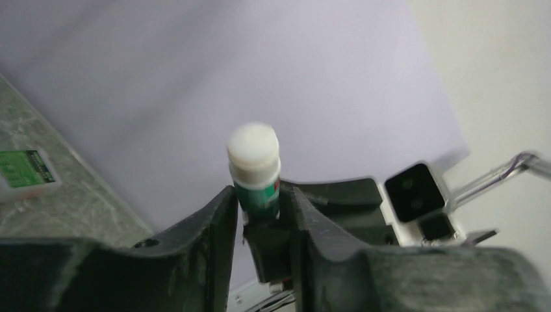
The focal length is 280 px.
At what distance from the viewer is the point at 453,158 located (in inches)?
31.03

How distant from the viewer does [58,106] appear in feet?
2.31

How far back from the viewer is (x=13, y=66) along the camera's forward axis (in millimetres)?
674

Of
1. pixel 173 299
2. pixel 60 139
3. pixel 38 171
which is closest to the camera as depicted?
pixel 173 299

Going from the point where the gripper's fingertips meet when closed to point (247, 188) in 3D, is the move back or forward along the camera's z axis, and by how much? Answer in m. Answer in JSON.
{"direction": "back", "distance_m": 0.029}

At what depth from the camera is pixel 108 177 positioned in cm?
76.1

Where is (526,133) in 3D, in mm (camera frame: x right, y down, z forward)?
(735, -71, 809)

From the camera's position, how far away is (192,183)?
769 mm

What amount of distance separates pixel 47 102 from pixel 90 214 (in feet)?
1.05

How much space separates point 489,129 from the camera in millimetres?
801

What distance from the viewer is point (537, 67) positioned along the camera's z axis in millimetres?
758

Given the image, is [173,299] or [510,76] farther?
[510,76]

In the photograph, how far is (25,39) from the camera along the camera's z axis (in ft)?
2.16

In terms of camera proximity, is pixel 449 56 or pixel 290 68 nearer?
pixel 290 68

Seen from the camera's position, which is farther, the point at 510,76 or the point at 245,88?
the point at 510,76

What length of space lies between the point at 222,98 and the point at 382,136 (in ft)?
1.43

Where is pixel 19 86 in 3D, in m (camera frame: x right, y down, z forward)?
(-0.630, -0.175, 0.686)

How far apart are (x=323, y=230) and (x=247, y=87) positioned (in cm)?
64.6

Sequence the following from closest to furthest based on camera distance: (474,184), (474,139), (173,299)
1. (173,299)
2. (474,184)
3. (474,139)

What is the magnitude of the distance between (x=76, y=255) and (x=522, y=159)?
95.5 centimetres

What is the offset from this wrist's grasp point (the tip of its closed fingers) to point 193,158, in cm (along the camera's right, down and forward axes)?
(-20.9, -1.6, 59.9)

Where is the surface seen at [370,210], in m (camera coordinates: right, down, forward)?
(0.072, 0.040, 0.212)

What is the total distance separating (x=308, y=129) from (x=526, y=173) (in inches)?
29.76

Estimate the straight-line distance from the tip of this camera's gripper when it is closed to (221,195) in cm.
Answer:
3.0

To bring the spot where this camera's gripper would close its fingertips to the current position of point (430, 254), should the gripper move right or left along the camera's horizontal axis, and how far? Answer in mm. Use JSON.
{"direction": "right", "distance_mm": 25}

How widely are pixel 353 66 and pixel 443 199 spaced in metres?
0.56

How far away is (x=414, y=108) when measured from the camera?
0.74 meters
